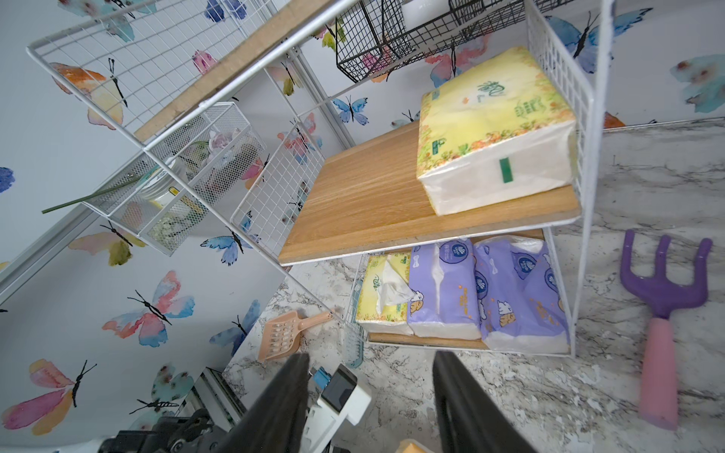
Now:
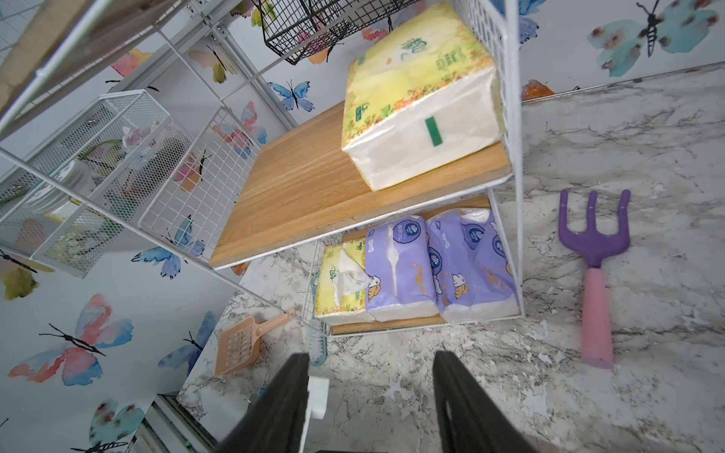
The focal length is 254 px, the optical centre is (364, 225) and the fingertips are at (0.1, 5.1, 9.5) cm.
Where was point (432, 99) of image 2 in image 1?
[510, 143]
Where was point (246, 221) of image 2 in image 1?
[311, 225]
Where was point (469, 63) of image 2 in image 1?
[549, 114]
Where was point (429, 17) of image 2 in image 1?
[507, 61]
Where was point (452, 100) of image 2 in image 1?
[529, 146]
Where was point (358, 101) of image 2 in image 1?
[434, 136]
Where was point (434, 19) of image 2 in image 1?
[512, 64]
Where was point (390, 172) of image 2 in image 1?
[458, 201]
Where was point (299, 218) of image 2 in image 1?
[363, 230]
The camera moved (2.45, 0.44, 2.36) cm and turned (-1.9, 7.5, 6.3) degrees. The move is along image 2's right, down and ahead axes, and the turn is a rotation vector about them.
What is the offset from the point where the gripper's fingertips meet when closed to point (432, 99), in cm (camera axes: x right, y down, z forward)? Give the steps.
Same point in image 1: (510, 143)
Lens distortion: small
With the camera's turn undone = (510, 143) rotated by (1.9, -7.5, -6.3) degrees = (461, 126)
Parallax in x = 461 - 432 = 29 px
Pixels from centre = 461 - 364 = 97 px
Depth = (focal length × move right - pixels from centre × move ahead) / parallax = (254 × 2.45 - 97 × 2.36) / 29 = (622.3 - 228.92) / 29 = 393.38 / 29 = 13.6 cm
Right of the camera ≈ 3.7 cm
Down from the camera ≈ -6.3 cm
From the fingertips = (right, down, depth) - fingertips = (3.7, -6.3, 13.6) - (0.1, 5.1, 9.5) = (3.6, -11.4, 4.1) cm
If I closed now, would that point be between the fingertips? no
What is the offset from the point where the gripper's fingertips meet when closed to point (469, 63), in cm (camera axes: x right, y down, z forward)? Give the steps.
Same point in image 1: (549, 114)
Lens distortion: small
With the camera's turn undone = (549, 114) rotated by (1.9, -7.5, -6.3) degrees = (492, 96)
Parallax in y = 96 - 63 = 33 px
Pixels from centre = 96 - 225 = -129 px
Depth = (focal length × move down - pixels from centre × move ahead) / parallax = (254 × 0.44 - (-129) × 2.36) / 33 = (111.76 - (-304.44)) / 33 = 416.2 / 33 = 12.6 cm
Right of the camera ≈ 5.2 cm
Down from the camera ≈ -7.5 cm
From the fingertips = (right, down, depth) - fingertips = (5.2, -7.5, 12.6) - (0.1, 5.1, 9.5) = (5.1, -12.6, 3.1) cm
If I closed now, would that point be between the fingertips? no
